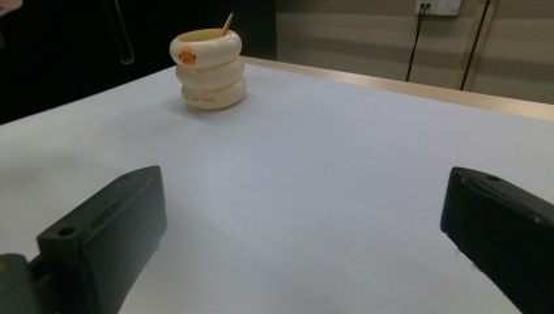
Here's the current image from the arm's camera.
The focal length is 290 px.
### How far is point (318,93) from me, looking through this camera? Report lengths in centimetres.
44.7

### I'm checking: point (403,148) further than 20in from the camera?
no

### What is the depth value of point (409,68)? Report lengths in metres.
1.414

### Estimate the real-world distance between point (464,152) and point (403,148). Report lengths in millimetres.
60

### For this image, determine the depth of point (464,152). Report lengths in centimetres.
29.2

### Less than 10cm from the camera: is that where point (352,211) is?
no

